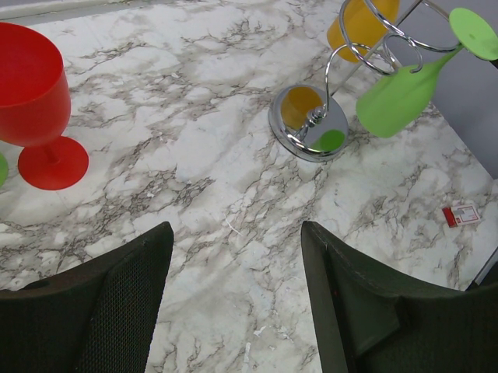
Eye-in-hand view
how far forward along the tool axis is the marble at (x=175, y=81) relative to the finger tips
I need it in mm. Approx. 356mm.
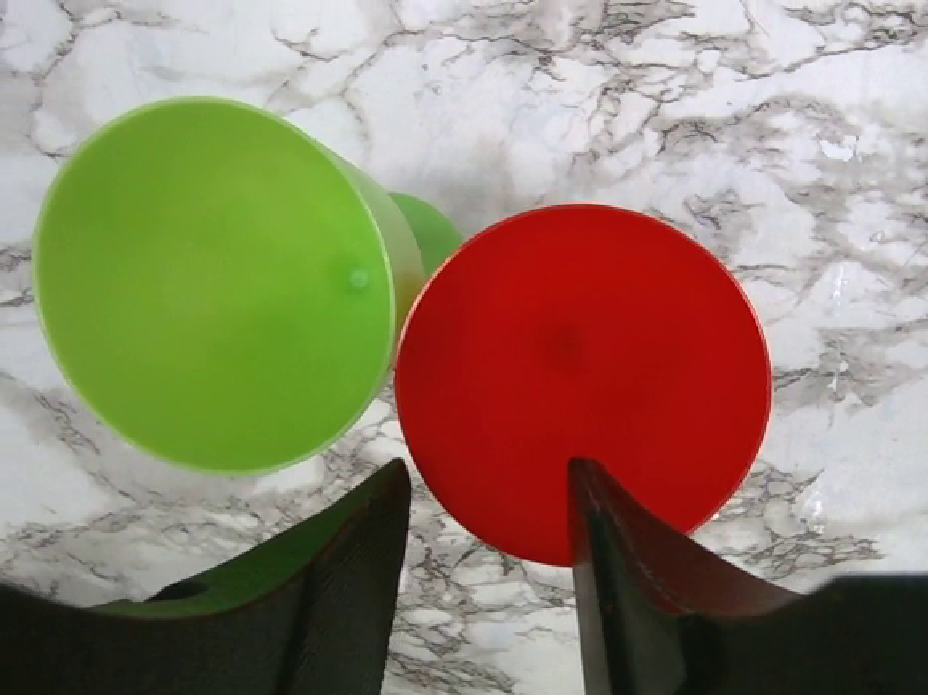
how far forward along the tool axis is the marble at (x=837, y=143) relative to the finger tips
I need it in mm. Approx. 183mm.
